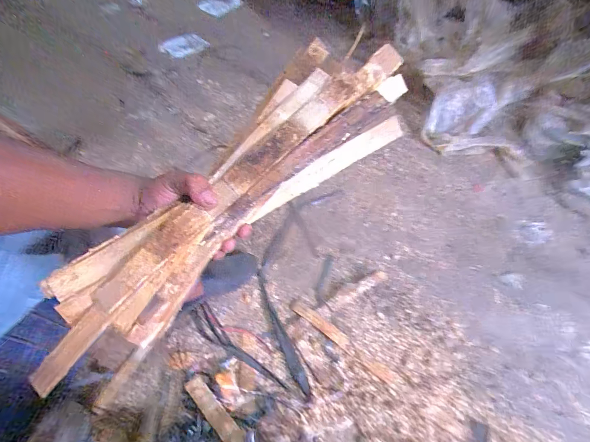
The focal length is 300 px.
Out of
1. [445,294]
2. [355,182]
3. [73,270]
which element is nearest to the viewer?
[73,270]

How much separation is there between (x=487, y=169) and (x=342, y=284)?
0.620 metres

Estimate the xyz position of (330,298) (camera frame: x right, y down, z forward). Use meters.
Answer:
(0.093, 0.204, 0.781)

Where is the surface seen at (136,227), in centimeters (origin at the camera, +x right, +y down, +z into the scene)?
(-17.4, 0.8, 32.5)

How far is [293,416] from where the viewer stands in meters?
0.632

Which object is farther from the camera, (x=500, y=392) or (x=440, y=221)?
(x=440, y=221)

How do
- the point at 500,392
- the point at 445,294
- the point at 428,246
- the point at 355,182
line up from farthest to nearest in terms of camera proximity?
the point at 355,182 → the point at 428,246 → the point at 445,294 → the point at 500,392

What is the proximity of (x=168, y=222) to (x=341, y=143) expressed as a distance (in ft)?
0.730

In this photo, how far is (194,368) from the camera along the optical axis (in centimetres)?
68.8

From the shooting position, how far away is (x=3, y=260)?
0.387 metres

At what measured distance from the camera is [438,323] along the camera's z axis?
72.8 cm

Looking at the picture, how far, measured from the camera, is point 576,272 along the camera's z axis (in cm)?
76.6

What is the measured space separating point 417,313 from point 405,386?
0.575 feet

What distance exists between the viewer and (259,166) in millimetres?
327

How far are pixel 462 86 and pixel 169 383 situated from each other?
4.132 ft

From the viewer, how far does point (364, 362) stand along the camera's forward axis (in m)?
0.690

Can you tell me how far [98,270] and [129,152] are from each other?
14.0 centimetres

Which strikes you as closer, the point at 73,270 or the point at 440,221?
the point at 73,270

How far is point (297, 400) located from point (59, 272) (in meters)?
0.548

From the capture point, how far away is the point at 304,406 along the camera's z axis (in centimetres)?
64.5

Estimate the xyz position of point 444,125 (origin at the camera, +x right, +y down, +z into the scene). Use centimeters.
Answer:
(52.6, -33.6, 103.9)

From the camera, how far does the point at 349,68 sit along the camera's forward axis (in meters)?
0.364

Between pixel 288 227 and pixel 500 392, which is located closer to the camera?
pixel 500 392
